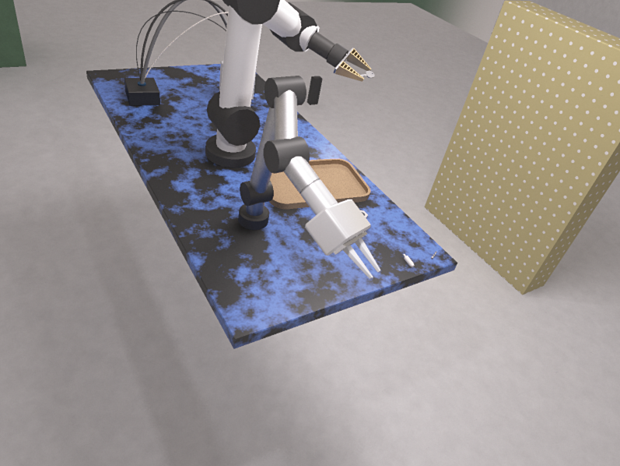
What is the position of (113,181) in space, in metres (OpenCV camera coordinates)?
(-1.062, -0.279, 2.649)

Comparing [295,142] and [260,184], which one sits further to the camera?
[260,184]

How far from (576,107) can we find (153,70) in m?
1.703

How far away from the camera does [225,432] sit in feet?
5.522

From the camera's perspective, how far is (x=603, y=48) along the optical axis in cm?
191.0

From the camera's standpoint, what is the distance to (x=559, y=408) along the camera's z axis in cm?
198.9

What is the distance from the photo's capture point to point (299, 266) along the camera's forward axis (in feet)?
3.680

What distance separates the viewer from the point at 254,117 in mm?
1324

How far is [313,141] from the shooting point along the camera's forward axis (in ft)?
5.196

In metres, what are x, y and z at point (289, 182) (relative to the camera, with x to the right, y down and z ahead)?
(-0.057, -0.140, 1.373)

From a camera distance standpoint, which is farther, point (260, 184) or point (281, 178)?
point (281, 178)

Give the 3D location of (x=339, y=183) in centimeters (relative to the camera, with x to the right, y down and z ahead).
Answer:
(8.5, -14.2, 141.2)

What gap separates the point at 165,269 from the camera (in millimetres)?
2217

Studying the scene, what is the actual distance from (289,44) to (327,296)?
82.1 cm

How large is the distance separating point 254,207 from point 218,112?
324 mm

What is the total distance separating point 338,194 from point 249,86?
0.373 meters

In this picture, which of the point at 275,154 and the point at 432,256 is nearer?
the point at 275,154

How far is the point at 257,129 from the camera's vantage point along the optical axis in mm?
1355

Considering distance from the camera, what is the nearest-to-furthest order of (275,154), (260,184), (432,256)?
(275,154) → (260,184) → (432,256)

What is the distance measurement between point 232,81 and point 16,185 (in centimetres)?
178.7

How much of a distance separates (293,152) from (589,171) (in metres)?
1.713

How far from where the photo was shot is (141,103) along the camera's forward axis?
1.568m

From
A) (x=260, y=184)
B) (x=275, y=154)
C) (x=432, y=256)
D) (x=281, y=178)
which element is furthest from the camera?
(x=281, y=178)
